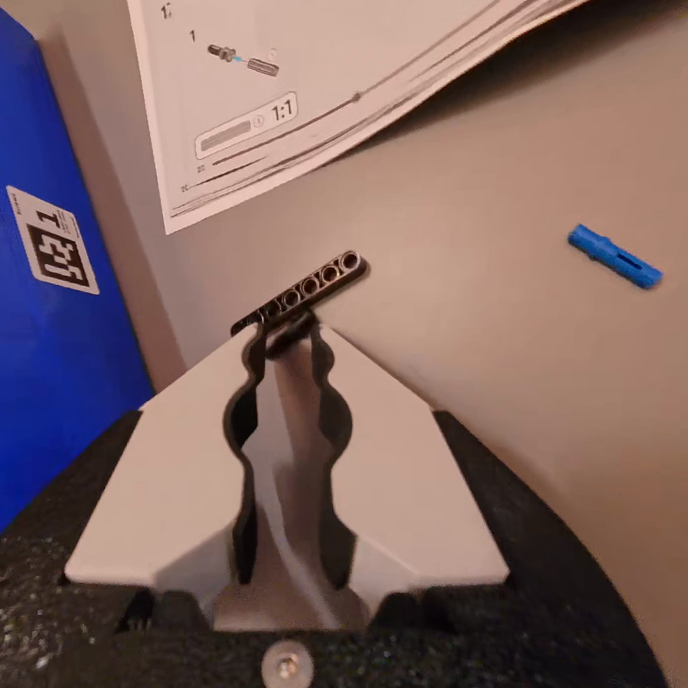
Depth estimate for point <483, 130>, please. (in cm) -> approximately 14.3 cm
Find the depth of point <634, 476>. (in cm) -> approximately 12.3 cm
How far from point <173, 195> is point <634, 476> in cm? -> approximately 18.9 cm
